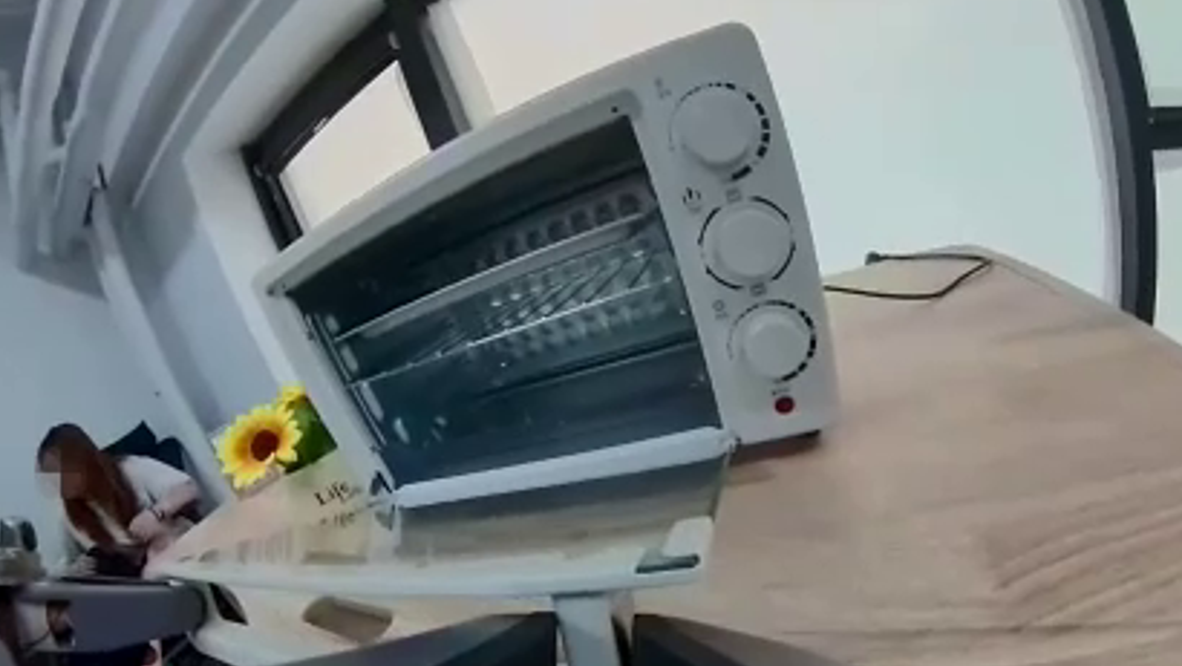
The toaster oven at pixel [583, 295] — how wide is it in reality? The width of the toaster oven at pixel [583, 295] is 25.1 centimetres.
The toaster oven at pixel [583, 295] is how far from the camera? From the lens, the toaster oven at pixel [583, 295] is about 29.3 centimetres away.
